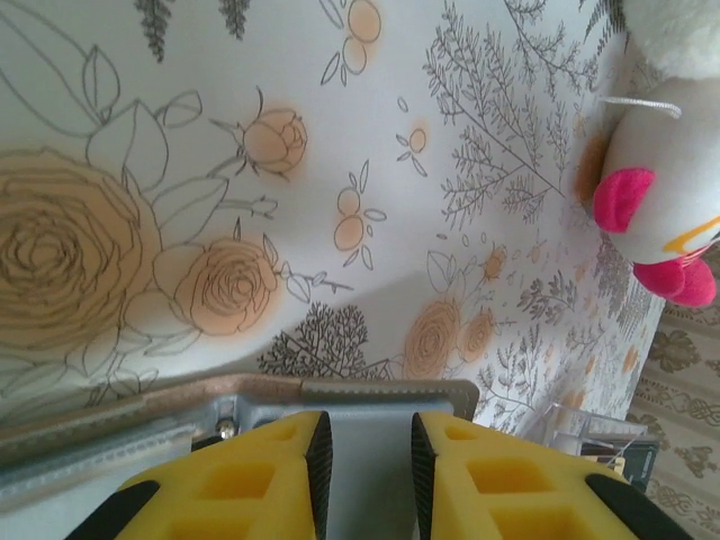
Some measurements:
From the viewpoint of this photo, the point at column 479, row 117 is 18 cm away.
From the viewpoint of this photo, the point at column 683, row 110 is 23 cm away.
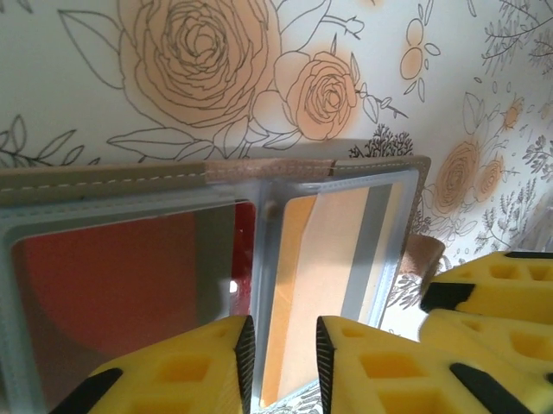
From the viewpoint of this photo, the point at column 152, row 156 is 8 cm away.
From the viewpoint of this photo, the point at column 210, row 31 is 8 cm away.
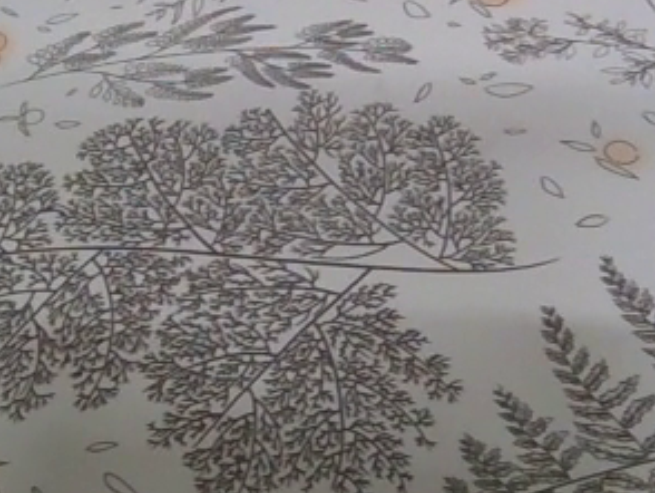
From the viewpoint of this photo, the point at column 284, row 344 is 18 cm away.
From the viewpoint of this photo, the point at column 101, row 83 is 23 cm away.
